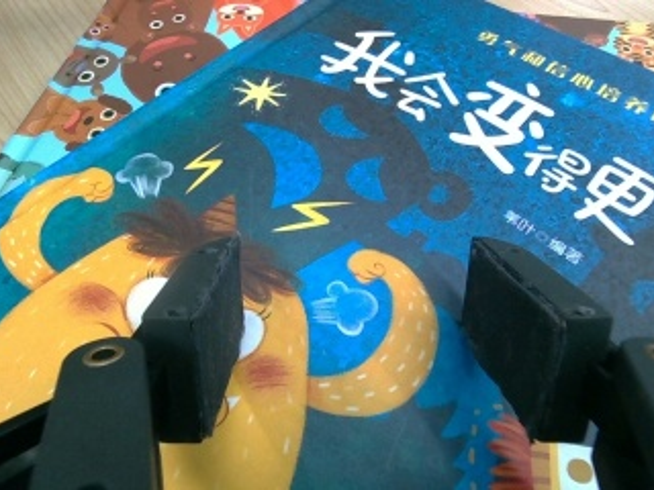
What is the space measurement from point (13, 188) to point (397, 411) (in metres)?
0.134

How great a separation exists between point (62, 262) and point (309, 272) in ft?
0.215

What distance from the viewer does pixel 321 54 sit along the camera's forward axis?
0.529 feet

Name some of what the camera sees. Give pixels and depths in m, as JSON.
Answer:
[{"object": "blue book", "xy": [456, 154], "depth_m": 0.136}]

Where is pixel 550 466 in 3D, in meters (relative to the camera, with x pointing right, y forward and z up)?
(0.046, 0.092, -0.046)

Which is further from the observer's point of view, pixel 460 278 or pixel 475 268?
pixel 460 278

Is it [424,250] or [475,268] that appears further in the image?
[424,250]

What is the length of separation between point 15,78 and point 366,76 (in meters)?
0.160

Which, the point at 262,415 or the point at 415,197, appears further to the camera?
the point at 415,197

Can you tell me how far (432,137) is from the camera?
140 millimetres

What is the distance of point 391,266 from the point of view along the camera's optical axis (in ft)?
0.381

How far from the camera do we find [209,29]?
0.182 m

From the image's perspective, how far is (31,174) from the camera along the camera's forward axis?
0.141 m

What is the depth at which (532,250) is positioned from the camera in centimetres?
11.9

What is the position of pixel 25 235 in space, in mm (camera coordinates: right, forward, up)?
(-83, 119, 3)

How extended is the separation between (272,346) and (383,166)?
0.206ft

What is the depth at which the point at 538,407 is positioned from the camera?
6.9cm

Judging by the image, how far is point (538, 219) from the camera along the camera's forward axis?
124 mm
